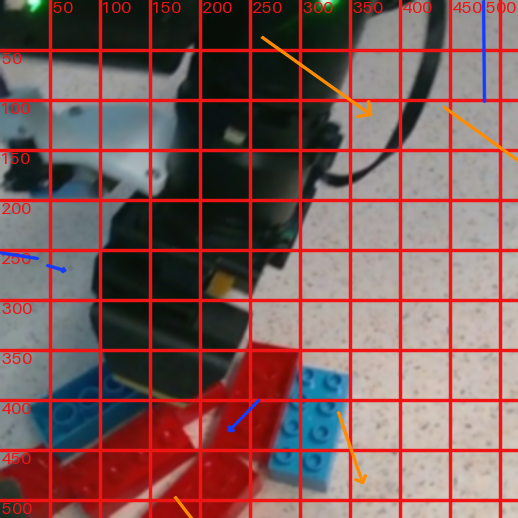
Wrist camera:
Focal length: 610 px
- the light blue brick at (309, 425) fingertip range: 23.8 cm
